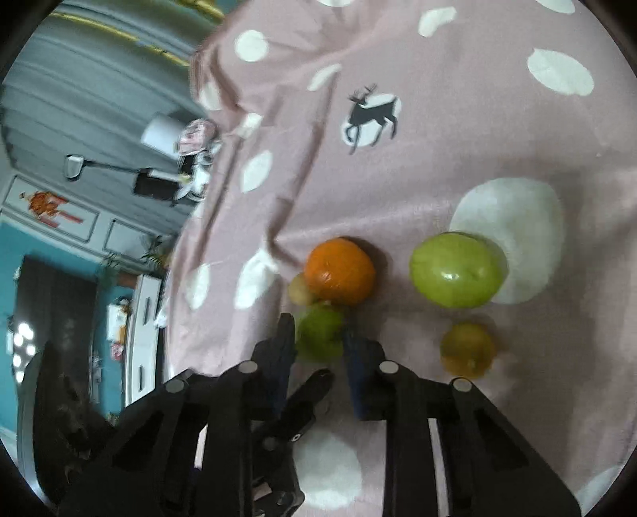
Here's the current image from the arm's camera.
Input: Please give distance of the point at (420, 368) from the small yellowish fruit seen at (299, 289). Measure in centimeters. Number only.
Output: 9.4
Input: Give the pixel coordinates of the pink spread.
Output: (458, 151)
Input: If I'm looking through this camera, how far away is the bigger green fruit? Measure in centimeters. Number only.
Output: 9.4
